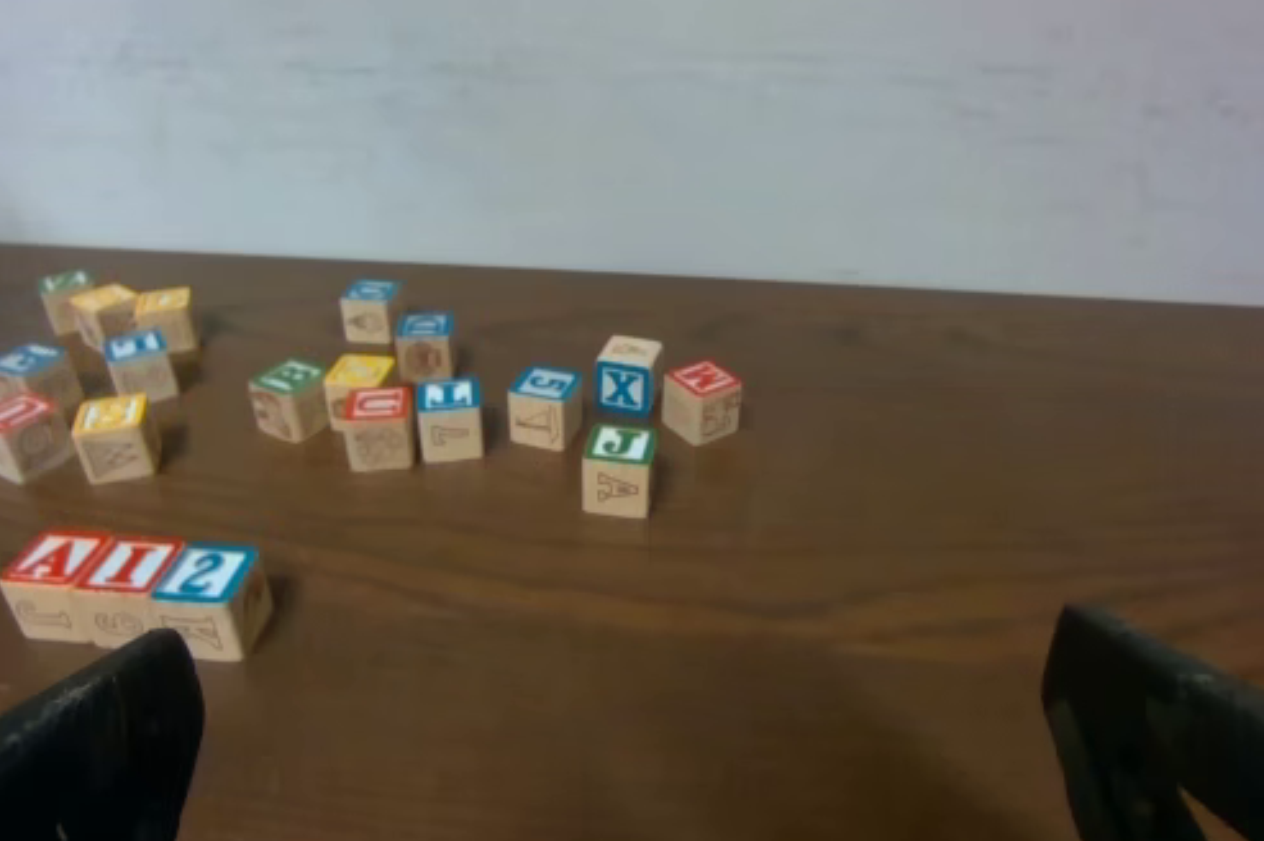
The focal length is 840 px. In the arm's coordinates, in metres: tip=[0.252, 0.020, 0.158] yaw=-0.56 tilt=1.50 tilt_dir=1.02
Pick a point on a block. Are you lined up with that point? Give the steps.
Block: at (211, 598)
Where the gripper would land, going straight down: below the image
Gap right in the image ≈ -0.140 m
Gap up in the image ≈ 0.153 m
Image right, in the arm's axes = (cos(yaw), sin(yaw)) = (cos(-0.56), sin(-0.56)) = (0.847, -0.531)
Image up, in the arm's axes = (-sin(yaw), cos(yaw)) = (0.531, 0.847)
Move = gap right * image right + gap up * image up = -0.140 * (0.847, -0.531) + 0.153 * (0.531, 0.847) = (-0.037, 0.204) m
New position = tip + move = (0.252, 0.020) + (-0.037, 0.204) = (0.215, 0.224) m
Length of the move = sqrt((-0.037)^2 + 0.204^2) = 0.207 m
Lined up (within 0.02 m)? 0.207 >= 0.02, so no
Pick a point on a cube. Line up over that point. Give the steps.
Cube: at (701, 385)
Where the gripper would land, going straight down: below the image
Gap right in the image ≈ 0.046 m
Gap up in the image ≈ 0.309 m
Image right, in the arm's axes = (cos(yaw), sin(yaw)) = (cos(-0.56), sin(-0.56)) = (0.847, -0.531)
Image up, in the arm's axes = (-sin(yaw), cos(yaw)) = (0.531, 0.847)
Move = gap right * image right + gap up * image up = 0.046 * (0.847, -0.531) + 0.309 * (0.531, 0.847) = (0.203, 0.237) m
New position = tip + move = (0.252, 0.020) + (0.203, 0.237) = (0.455, 0.257) m
Length of the move = sqrt(0.203^2 + 0.237^2) = 0.312 m
Lined up to begin with (within 0.02 m)? 0.312 >= 0.02, so no
